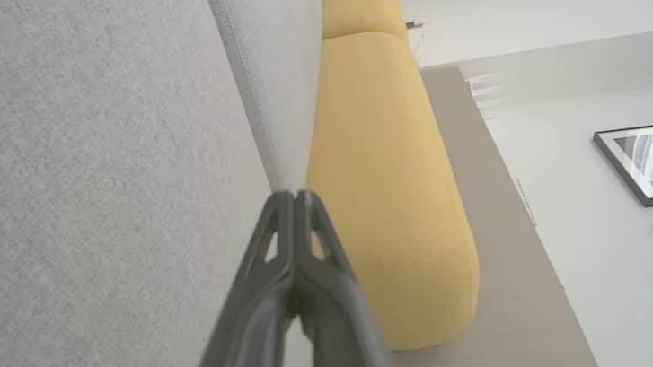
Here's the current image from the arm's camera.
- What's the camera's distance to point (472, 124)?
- 165 cm
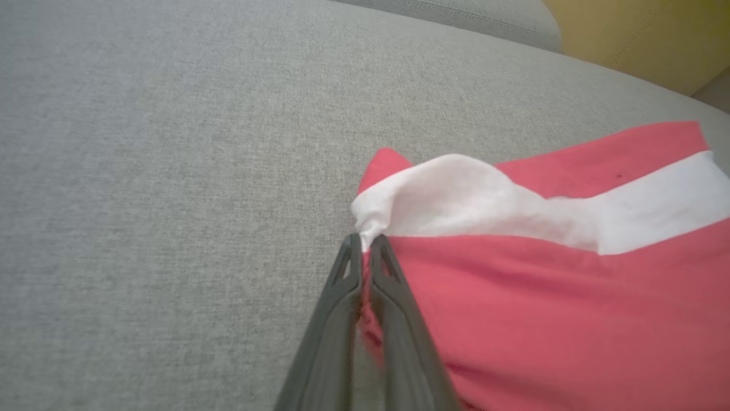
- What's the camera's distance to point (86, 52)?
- 15 cm
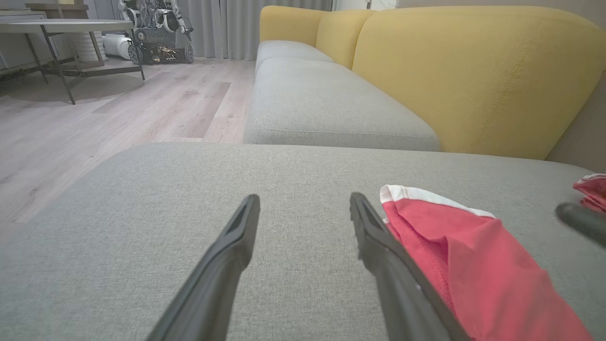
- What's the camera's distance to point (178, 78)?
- 217 cm
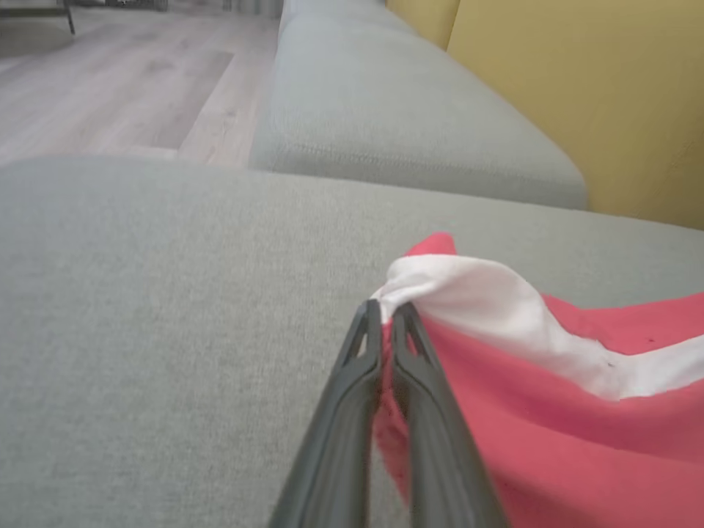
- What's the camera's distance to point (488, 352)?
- 11 cm
